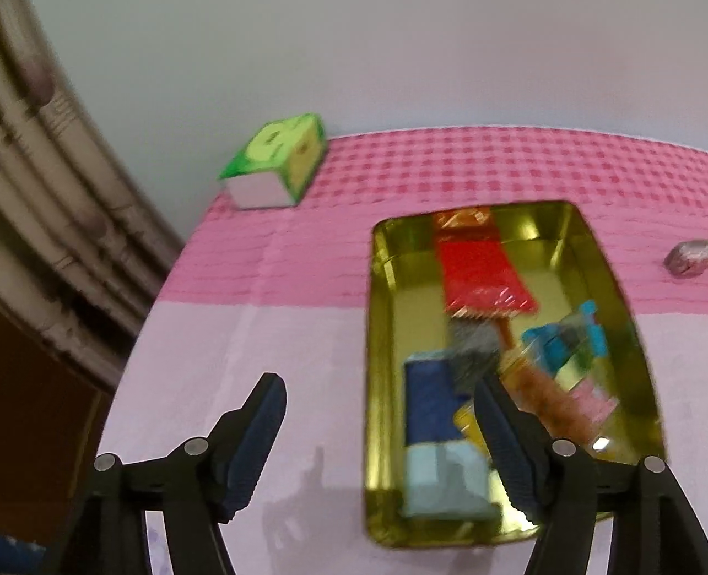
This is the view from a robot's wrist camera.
Question: Estimate the camera's range to point <501, 42>. Report lengths in centimeters. Round it.
Answer: 30cm

Question: Point <112, 315> — depth? Report lengths in centimeters. Round it.
Answer: 63cm

Question: Out of point <612, 221> and point <615, 349>, which is closer in?
Answer: point <615, 349>

Question: Point <270, 314> — depth? Report lengths in centimeters. Round it.
Answer: 30cm

Question: How far does point <498, 392> lie from the point of view of this shot? Report lengths in centimeters. Round it.
Answer: 9cm

Question: So how far away from us is point <313, 414> in this picture? Report lengths in centimeters. Round it.
Answer: 24cm

